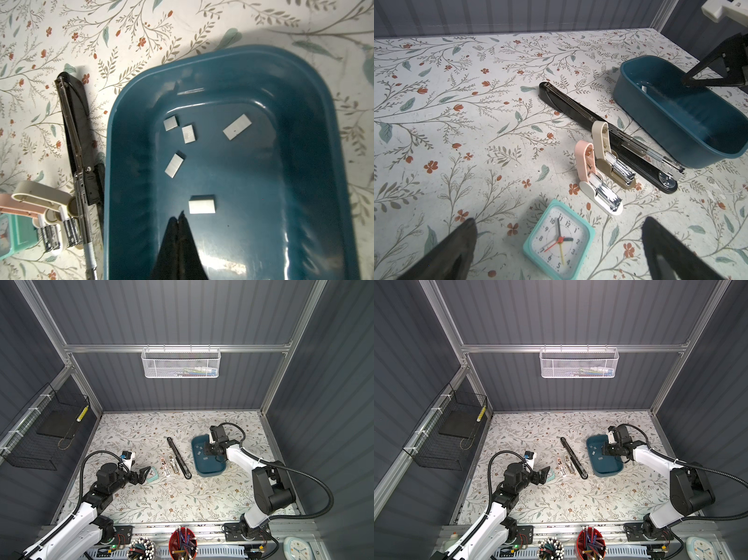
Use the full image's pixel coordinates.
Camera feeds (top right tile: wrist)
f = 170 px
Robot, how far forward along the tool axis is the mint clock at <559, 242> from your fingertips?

I'd say 0.050 meters.

